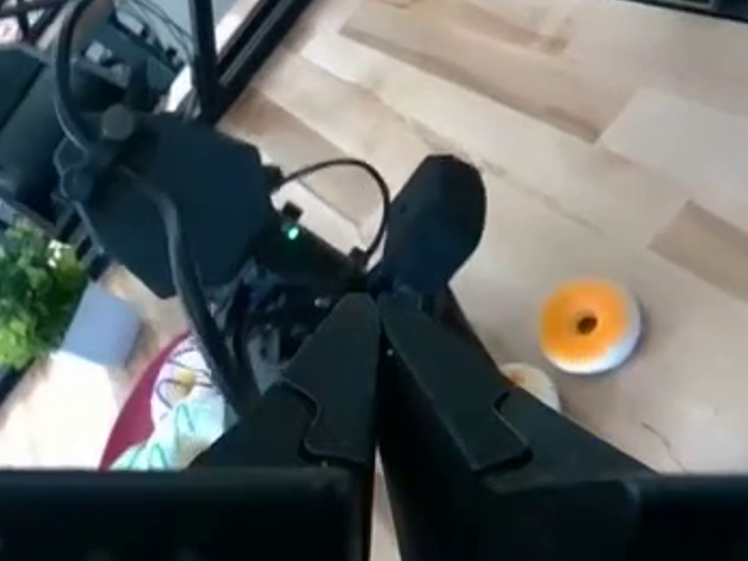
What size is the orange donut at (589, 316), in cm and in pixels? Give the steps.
Physical size ≈ 4.6 cm
Edge pixels: (542, 325), (639, 325)
Apparent size = 639 − 542 = 97 px
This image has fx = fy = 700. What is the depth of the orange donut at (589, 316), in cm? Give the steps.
Distance = focal length × physical size / apparent size = 700 × 4.6 / 97 = 33.2 cm
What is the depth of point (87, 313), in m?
0.620
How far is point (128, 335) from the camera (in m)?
0.650
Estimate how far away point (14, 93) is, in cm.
32.7
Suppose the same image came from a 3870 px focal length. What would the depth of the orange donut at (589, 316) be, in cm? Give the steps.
Distance = focal length × physical size / apparent size = 3870 × 4.6 / 97 = 183.5 cm
